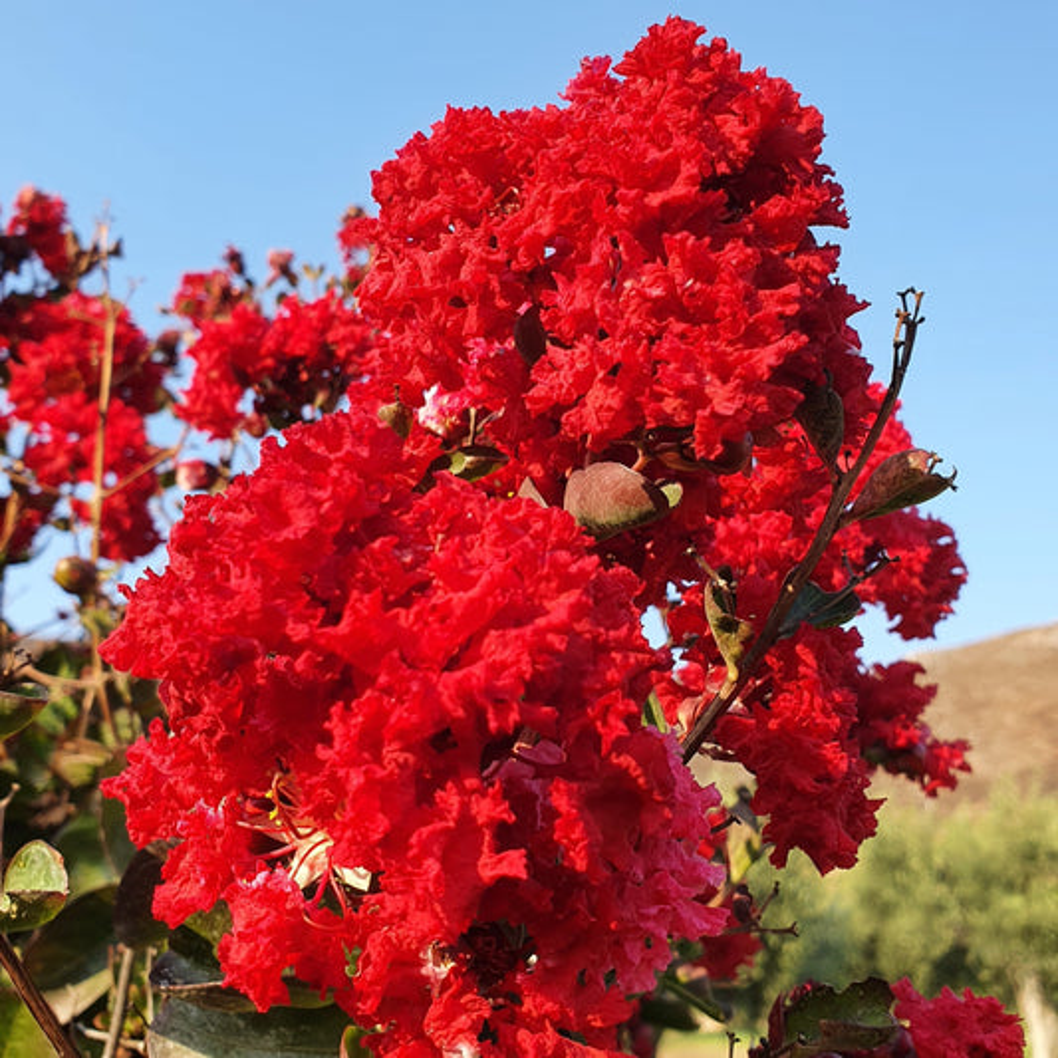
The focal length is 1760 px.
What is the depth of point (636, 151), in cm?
40.3
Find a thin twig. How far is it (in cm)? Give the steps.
Location: (822, 534)
Endpoints: (687, 761), (922, 292)
Span in pixels = √((922 - 687)² + (761 - 292)²) = 525 px
True span ≈ 12.4 cm
Distance = focal length · true span / span in pixels = 1760 · 12.4 / 525 = 41.6 cm
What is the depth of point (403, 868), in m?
0.335
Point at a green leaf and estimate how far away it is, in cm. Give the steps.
Location: (213, 987)
Endpoints: (151, 973), (328, 1005)
Span in pixels = √((328 - 151)² + (1005 - 973)²) = 180 px
True span ≈ 4.5 cm
Distance = focal length · true span / span in pixels = 1760 · 4.5 / 180 = 44.0 cm
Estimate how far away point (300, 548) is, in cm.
34.9
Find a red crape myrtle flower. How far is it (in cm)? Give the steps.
Location: (671, 382)
Endpoints: (529, 114), (874, 828)
Span in pixels = √((874 - 529)² + (828 - 114)²) = 793 px
True span ≈ 19.0 cm
Distance = focal length · true span / span in pixels = 1760 · 19.0 / 793 = 42.2 cm
